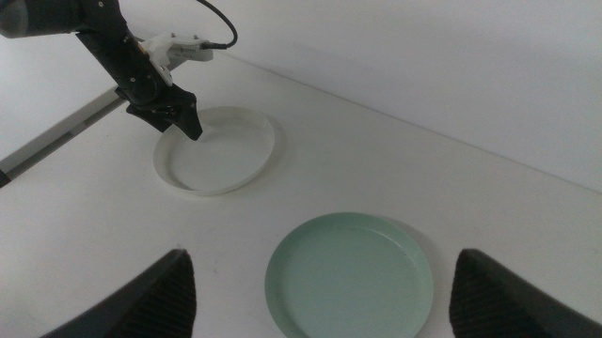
Input: distance from the spot at pixel column 555, row 108 to the mint bowl seen at column 350, row 276, in centimetres?
Output: 31 cm.
Input: Any white bowl in view? Reply YES or NO.
Output: YES.
